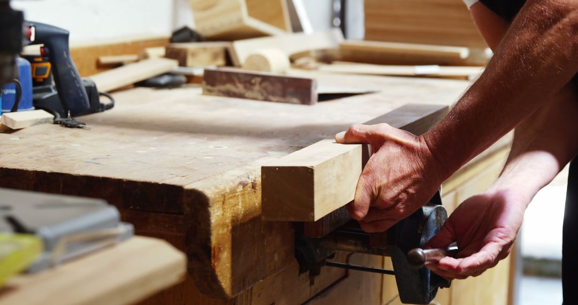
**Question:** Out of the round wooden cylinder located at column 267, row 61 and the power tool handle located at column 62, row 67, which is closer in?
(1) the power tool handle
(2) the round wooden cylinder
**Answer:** (1)

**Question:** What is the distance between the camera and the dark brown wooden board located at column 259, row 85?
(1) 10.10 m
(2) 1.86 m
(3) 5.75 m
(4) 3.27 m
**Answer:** (2)

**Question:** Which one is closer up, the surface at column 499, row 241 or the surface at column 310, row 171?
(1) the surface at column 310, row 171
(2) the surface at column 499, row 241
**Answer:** (1)

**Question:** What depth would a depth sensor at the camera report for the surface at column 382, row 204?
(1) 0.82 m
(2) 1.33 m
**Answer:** (2)

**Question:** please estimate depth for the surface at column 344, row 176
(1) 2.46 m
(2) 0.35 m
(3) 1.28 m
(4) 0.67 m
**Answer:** (3)

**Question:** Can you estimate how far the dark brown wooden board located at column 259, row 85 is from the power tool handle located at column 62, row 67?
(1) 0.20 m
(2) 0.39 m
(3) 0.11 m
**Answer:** (2)

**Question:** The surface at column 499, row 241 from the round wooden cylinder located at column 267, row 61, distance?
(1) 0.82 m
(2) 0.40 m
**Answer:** (1)

